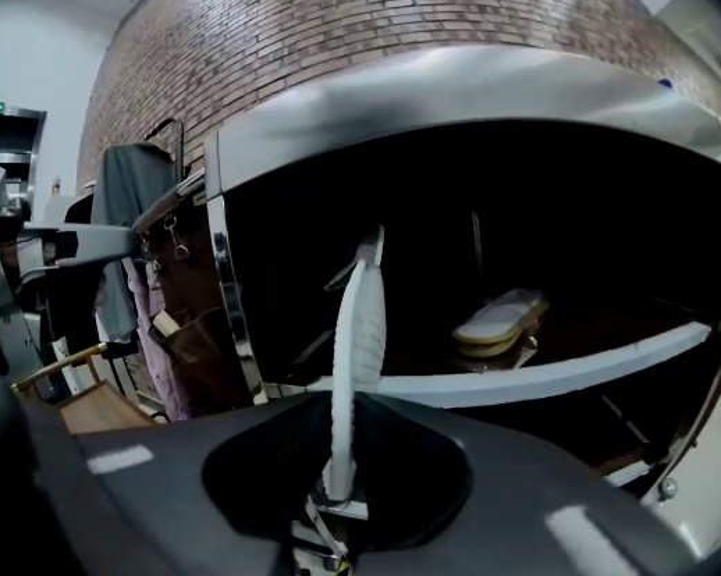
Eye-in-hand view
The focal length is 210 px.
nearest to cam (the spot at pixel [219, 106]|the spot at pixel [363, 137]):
The spot at pixel [363, 137]
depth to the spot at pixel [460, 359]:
0.238 m
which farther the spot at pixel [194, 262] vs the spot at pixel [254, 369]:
The spot at pixel [194, 262]
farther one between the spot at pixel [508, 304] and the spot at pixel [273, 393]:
The spot at pixel [508, 304]
